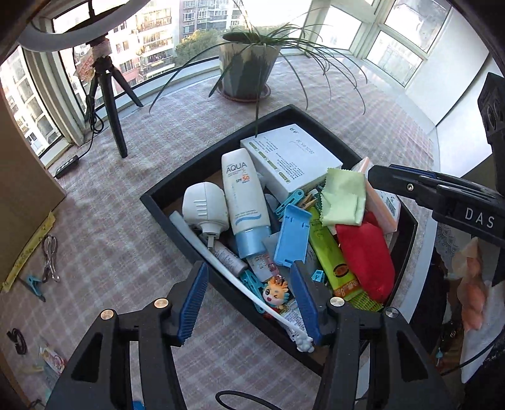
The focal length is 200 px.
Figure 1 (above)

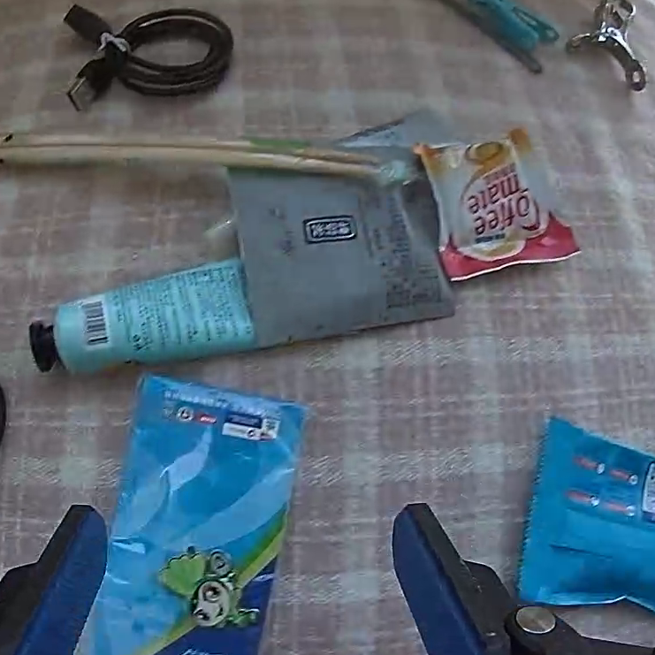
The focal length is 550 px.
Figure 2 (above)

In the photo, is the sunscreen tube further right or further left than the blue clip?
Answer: left
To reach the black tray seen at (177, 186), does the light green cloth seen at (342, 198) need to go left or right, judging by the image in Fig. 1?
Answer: left
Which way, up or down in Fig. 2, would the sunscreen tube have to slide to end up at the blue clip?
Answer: up
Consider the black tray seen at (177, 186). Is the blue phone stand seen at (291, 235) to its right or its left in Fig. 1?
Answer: right
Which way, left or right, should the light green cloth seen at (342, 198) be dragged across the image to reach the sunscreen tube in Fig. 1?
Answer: left
